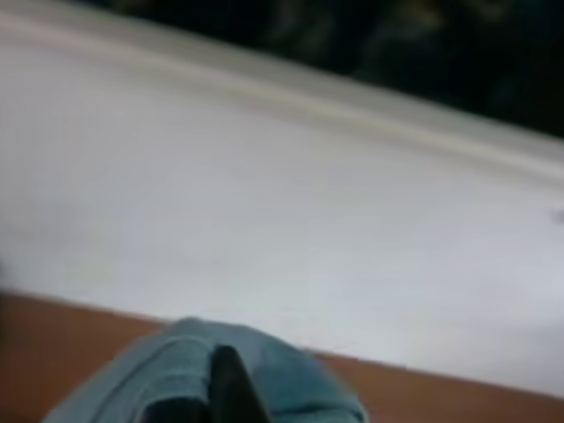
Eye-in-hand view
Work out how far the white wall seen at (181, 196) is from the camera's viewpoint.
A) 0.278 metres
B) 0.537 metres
B

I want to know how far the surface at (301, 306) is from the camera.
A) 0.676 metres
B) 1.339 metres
A

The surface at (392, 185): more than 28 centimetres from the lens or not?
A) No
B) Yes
B

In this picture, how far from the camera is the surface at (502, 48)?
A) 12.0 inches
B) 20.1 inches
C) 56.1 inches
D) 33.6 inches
B

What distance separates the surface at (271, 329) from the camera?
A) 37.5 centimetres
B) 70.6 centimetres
B

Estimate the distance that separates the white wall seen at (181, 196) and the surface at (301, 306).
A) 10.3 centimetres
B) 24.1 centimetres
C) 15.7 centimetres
B

